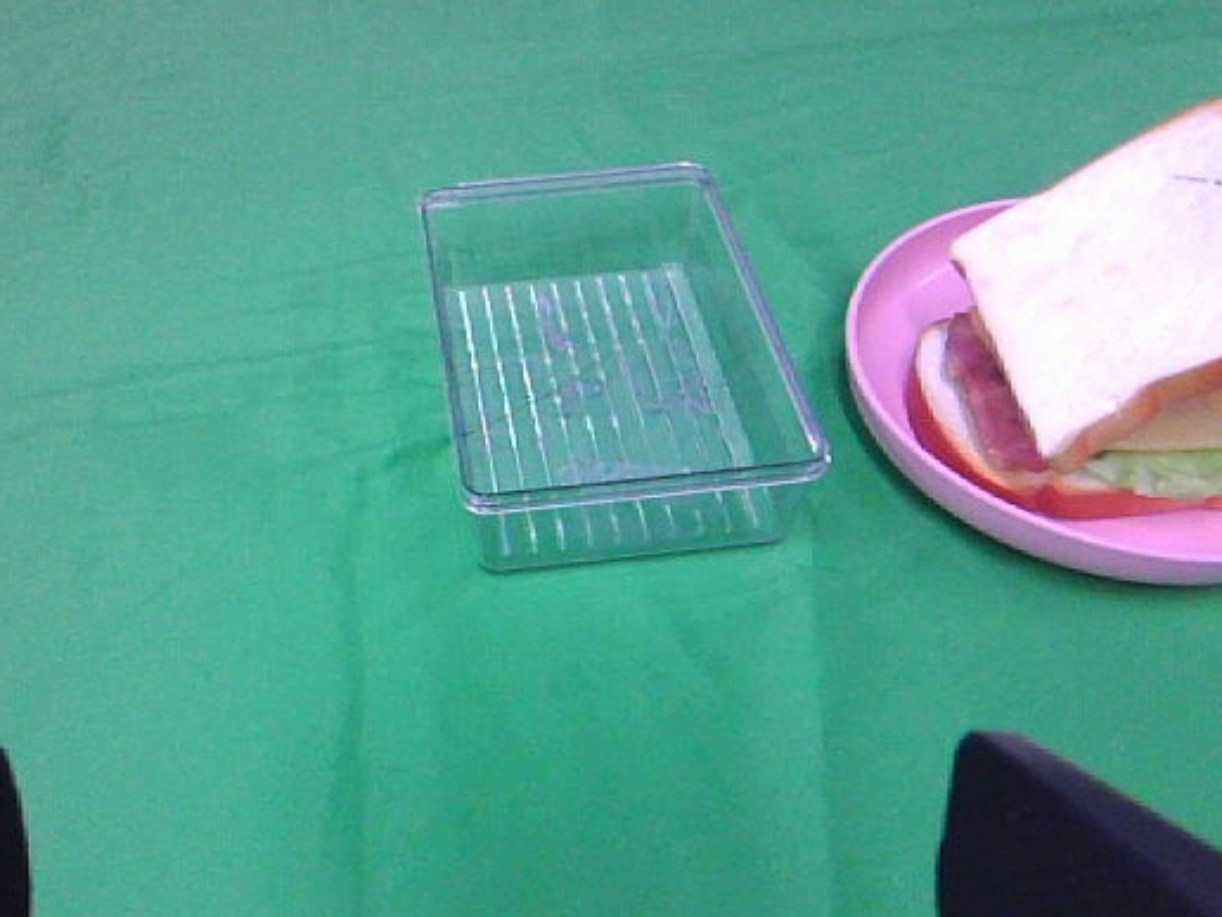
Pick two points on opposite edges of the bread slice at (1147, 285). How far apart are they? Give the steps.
Physical size ≈ 9.8 cm
Edge pixels: (1087, 167), (1202, 393)
Apparent size = √((1202 - 1087)² + (393 - 167)²) = 254 px
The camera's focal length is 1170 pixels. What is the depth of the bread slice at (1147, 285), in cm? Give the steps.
Depth = focal length · physical size / apparent size = 1170 · 9.8 / 254 = 45.1 cm
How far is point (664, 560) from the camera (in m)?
0.450
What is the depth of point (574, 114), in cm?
65.0
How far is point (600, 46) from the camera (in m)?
0.696
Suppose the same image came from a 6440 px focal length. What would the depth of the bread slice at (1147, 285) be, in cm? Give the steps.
Depth = focal length · physical size / apparent size = 6440 · 9.8 / 254 = 248.5 cm
